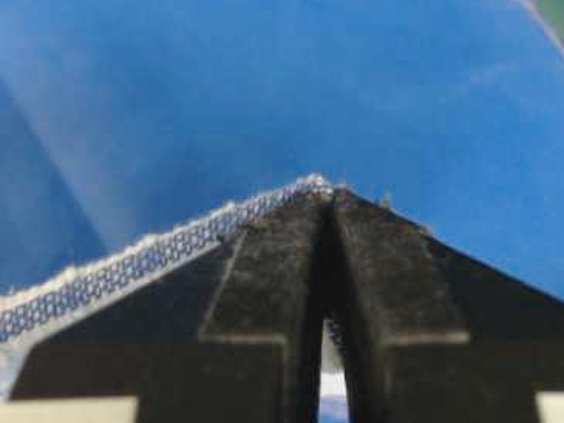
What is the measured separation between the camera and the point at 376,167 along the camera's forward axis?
335mm

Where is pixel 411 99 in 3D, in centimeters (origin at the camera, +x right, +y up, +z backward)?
(4.5, 3.9, -34.3)

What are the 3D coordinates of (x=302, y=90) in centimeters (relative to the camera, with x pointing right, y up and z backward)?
(0.7, 4.2, -34.4)

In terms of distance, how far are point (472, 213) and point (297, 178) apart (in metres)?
0.059

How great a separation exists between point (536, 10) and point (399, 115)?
2.59 inches

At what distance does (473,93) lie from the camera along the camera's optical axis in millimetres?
344

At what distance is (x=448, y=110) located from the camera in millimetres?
342

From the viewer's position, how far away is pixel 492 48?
350 millimetres

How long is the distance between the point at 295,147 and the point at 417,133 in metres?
0.042

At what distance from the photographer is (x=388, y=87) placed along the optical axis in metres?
0.345

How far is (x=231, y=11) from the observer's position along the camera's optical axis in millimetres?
353

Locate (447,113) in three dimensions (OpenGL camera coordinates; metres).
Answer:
(0.057, 0.034, -0.342)

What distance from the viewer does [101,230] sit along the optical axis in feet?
1.070

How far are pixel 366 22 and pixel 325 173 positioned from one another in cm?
6.0

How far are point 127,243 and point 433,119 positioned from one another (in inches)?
4.36

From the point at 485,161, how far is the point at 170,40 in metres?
0.116

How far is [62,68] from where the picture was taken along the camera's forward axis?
344 millimetres

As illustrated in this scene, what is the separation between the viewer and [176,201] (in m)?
0.330
